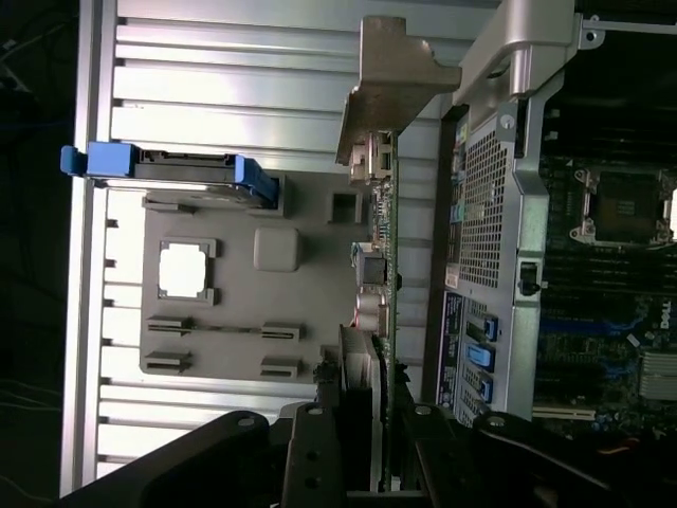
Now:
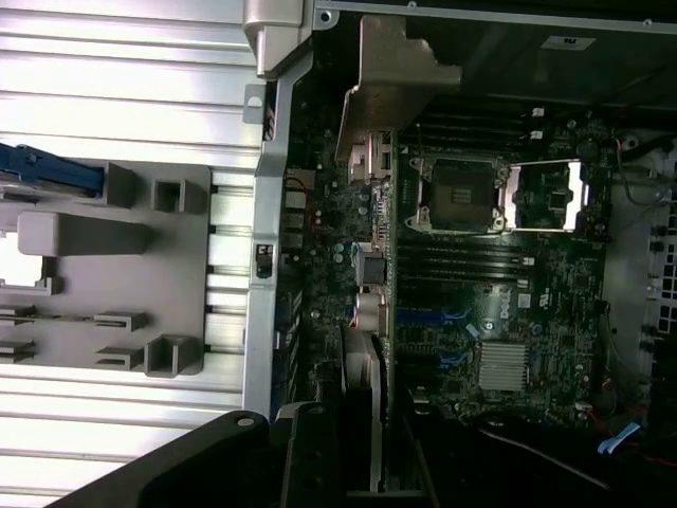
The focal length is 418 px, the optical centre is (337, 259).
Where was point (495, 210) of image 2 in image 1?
[659, 222]
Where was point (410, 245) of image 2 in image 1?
[574, 256]
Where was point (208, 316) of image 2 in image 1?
hidden
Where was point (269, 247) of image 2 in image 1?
[533, 264]
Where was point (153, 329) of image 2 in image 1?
[312, 340]
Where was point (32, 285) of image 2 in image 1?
[194, 296]
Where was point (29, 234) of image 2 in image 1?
[266, 250]
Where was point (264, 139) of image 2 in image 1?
[516, 156]
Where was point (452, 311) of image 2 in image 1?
[616, 322]
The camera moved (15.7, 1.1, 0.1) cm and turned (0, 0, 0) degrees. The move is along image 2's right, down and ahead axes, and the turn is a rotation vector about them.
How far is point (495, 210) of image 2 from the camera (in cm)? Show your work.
In image 1: (659, 222)
Lens distortion: small
With the camera's turn undone = (659, 222) rotated by (0, 0, 0) degrees = (659, 222)
Parallax in x = 659 - 495 = 164 px
Pixels from centre = 659 - 337 = 322 px
Depth = (focal length × move right - pixels from centre × move ahead) / parallax = (418 × 15.7 - 322 × 0.1) / 164 = (6562.6 - 32.2) / 164 = 6530.4 / 164 = 39.8 cm
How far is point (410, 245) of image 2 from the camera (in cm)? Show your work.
In image 1: (574, 256)
Lens distortion: small
With the camera's turn undone = (574, 256) rotated by (0, 0, 0) degrees = (574, 256)
Parallax in x = 574 - 410 = 164 px
Pixels from centre = 574 - 337 = 237 px
Depth = (focal length × move right - pixels from centre × move ahead) / parallax = (418 × 15.7 - 237 × 0.1) / 164 = (6562.6 - 23.7) / 164 = 6538.9 / 164 = 39.9 cm
